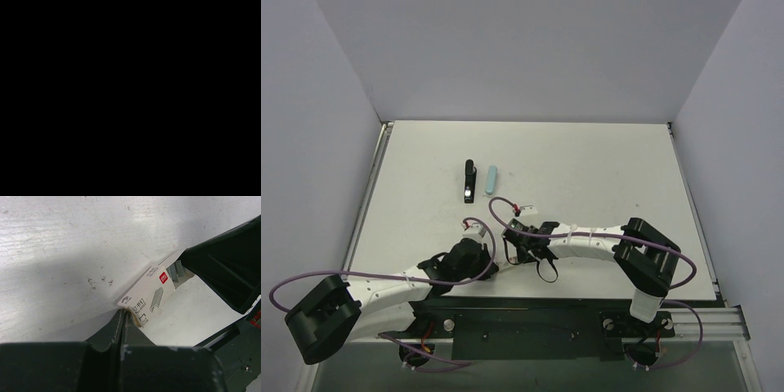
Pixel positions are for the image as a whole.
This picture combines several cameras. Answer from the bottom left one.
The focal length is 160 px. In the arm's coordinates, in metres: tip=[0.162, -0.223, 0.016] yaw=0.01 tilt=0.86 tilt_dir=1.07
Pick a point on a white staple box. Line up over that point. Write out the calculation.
White staple box: at (142, 298)
Spot straight below the gripper: (122, 313)
Gap right in the picture: about 0.008 m
Gap up in the picture: about 0.017 m
Picture right, in the arm's axes = (cos(yaw), sin(yaw)) = (cos(0.01), sin(0.01)) = (1.000, 0.010)
Picture up, in the arm's axes = (-sin(yaw), cos(yaw)) = (-0.010, 1.000)
Move = gap right * picture right + gap up * picture up = 0.008 * (1.000, 0.010) + 0.017 * (-0.010, 1.000) = (0.008, 0.017) m
Target = tip + move = (0.162, -0.223) + (0.008, 0.017) = (0.170, -0.206) m
Distance to move = sqrt(0.008^2 + 0.017^2) = 0.019 m
Lined up to begin with (within 0.02 m)? 0.019 < 0.02, so yes
